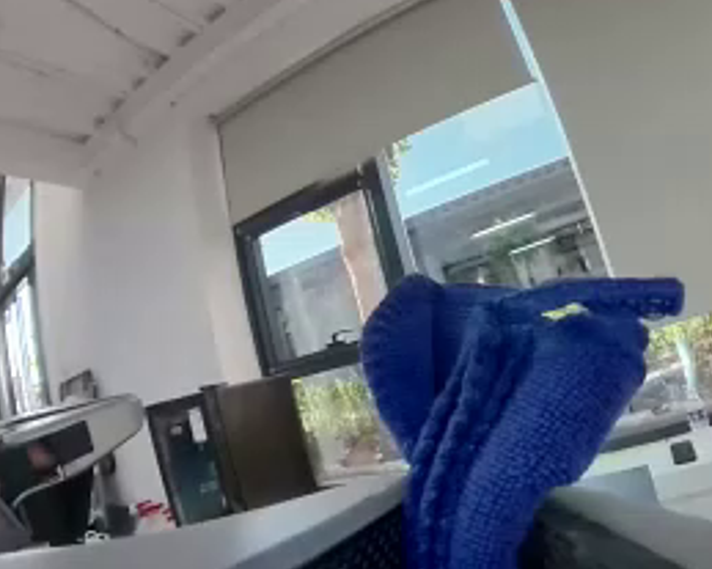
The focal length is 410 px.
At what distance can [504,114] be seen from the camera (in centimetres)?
175.5

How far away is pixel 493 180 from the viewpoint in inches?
70.18

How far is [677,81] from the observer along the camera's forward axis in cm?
117.6

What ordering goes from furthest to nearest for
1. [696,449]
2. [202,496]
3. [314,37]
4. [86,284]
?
[86,284], [314,37], [202,496], [696,449]

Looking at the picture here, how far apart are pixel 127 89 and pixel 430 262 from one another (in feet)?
7.282

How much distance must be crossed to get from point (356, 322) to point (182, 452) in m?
0.976

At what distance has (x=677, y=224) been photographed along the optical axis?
1203 mm

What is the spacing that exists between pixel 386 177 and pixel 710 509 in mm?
1900

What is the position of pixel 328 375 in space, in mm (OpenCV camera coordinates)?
(-151, 476, 2195)

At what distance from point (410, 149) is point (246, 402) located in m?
1.370

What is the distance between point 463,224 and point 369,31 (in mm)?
1102

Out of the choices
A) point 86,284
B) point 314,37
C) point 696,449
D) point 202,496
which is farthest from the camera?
point 86,284

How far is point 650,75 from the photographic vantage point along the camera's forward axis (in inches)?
48.54

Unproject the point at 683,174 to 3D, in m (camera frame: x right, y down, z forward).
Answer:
(1.182, -0.410, 1.186)

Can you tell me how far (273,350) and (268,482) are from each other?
95.4 cm

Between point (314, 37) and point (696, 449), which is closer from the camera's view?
point (696, 449)

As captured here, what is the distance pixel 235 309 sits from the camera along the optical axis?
7.491ft

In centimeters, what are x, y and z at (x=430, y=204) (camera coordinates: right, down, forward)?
(34.6, -38.1, 193.0)

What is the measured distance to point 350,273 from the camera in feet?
6.863

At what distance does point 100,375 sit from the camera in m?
2.804

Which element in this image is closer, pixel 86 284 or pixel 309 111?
pixel 309 111

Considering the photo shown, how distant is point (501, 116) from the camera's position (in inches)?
69.39

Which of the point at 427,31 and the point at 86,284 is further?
the point at 86,284
